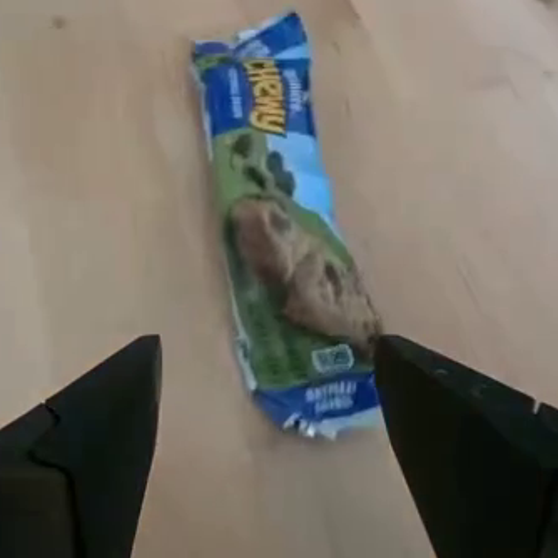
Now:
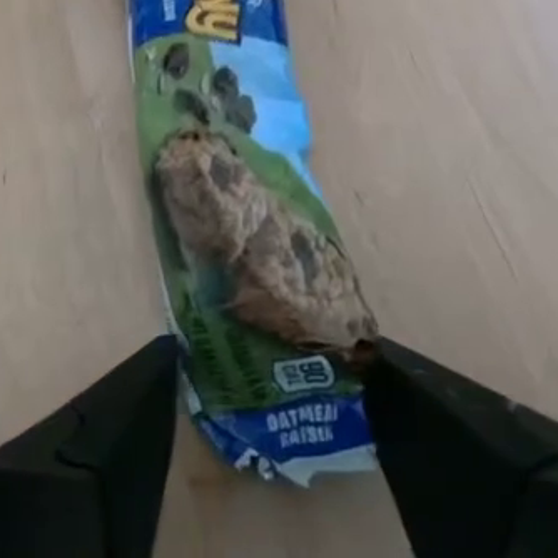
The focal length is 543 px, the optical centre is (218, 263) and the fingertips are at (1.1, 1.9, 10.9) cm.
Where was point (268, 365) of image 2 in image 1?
[308, 353]
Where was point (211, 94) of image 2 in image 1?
[266, 169]
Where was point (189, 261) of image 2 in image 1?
[253, 281]
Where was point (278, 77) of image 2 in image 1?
[310, 159]
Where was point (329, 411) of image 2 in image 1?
[350, 385]
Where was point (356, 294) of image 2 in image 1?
[368, 306]
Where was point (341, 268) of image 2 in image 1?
[358, 288]
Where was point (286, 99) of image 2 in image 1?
[316, 175]
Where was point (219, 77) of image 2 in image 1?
[271, 158]
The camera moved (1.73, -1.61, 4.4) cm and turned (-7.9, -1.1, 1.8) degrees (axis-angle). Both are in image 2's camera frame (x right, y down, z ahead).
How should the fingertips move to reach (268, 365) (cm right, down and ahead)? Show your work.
In image 1: (308, 353)
Lens distortion: small
With the camera's turn undone = (308, 353) rotated by (7.9, 1.1, -1.8) degrees = (319, 275)
Parallax in y = 275 − 365 = -90 px
Pixels from centre = 275 − 263 = 12 px
Depth = (focal length × move down − pixels from centre × move ahead) ÷ parallax = (543 × (-1.61) − 12 × 4.4) ÷ (-90) = (-874.23 − 52.8) ÷ (-90) = -927.03 ÷ (-90) = 10.3 cm
Right of the camera = (x − centre x) × depth ÷ focal length = (268 − 218) × 10.3 ÷ 543 = 0.9 cm
Down from the camera = (y − centre y) × depth ÷ focal length = (365 − 263) × 10.3 ÷ 543 = 1.9 cm
Offset = (right, down, depth) − fingertips = (0.9, 1.9, 10.3) − (1.1, 1.9, 10.9) = (-0.2, 0.0, -0.6) cm
Between the fingers? yes
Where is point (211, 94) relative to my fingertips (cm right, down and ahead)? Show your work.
In image 1: (266, 169)
Lens distortion: small
With the camera's turn undone = (266, 169) rotated by (7.9, 1.1, -1.8) degrees = (274, 88)
Parallax in x = 274 − 211 = 63 px
Pixels from centre = 274 − 218 = 56 px
Depth = (focal length × move right − pixels from centre × move ahead) ÷ parallax = (543 × 1.73 − 56 × 4.4) ÷ 63 = (939.39 − 246.4) ÷ 63 = 692.99 ÷ 63 = 11.0 cm
Right of the camera = (x − centre x) × depth ÷ focal length = (211 − 218) × 11.0 ÷ 543 = -0.1 cm
Down from the camera = (y − centre y) × depth ÷ focal length = (94 − 263) × 11.0 ÷ 543 = -3.4 cm
Offset = (right, down, depth) − fingertips = (-0.1, -3.4, 11.0) − (1.1, 1.9, 10.9) = (-1.2, -5.3, 0.1) cm
Between the fingers? no
